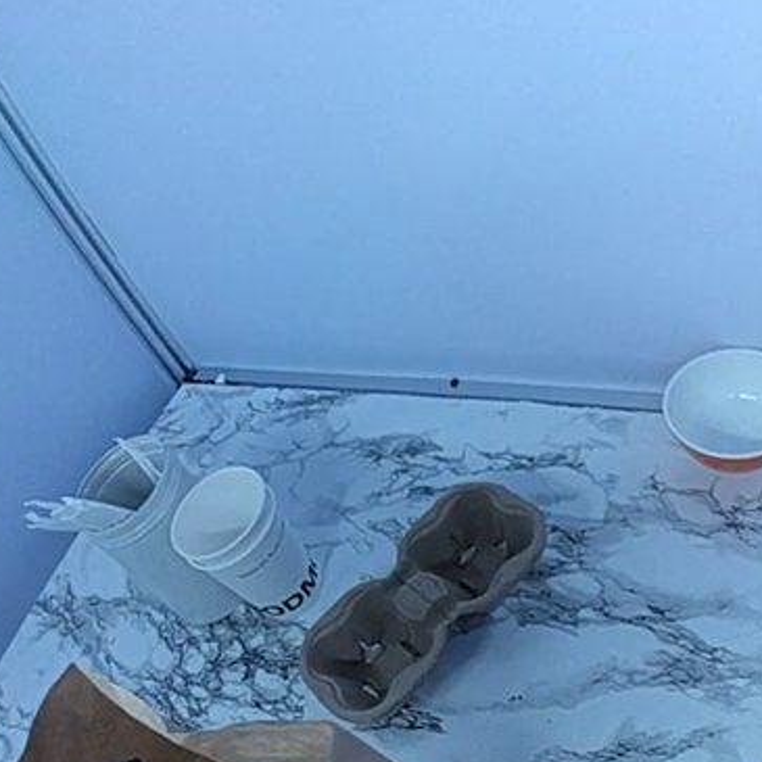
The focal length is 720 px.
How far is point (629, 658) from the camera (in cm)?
48.7
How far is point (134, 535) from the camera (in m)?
0.542
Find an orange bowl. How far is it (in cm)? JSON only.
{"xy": [735, 403], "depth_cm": 56.5}
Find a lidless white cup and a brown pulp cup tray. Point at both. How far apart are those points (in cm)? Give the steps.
Lidless white cup: pixel (230, 533), depth: about 54.0 cm
Brown pulp cup tray: pixel (374, 648), depth: about 54.8 cm
Difference in the image plane: about 14.4 cm
Depth difference = 54.8 - 54.0 = 0.8 cm
Distance = sqrt(difference in the image plane^2 + depth difference^2) = sqrt(14.4^2 + 0.8^2) = 14.4 cm
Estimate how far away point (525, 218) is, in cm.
56.6
